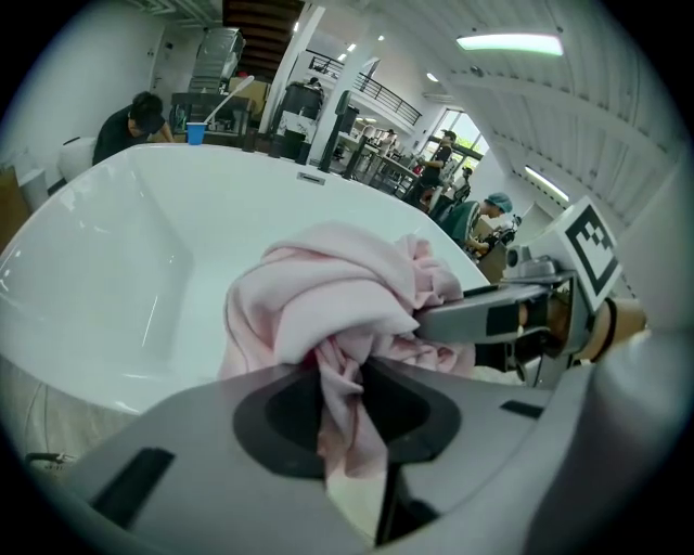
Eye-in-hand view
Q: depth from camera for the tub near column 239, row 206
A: Depth: 0.529 m.
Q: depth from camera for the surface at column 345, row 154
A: Depth: 2.602 m.
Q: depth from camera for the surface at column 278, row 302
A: Depth: 0.096 m.
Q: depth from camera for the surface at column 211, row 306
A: Depth: 0.536 m.
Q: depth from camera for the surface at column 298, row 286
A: Depth: 0.095 m.
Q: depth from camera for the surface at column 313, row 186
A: Depth: 0.595 m.
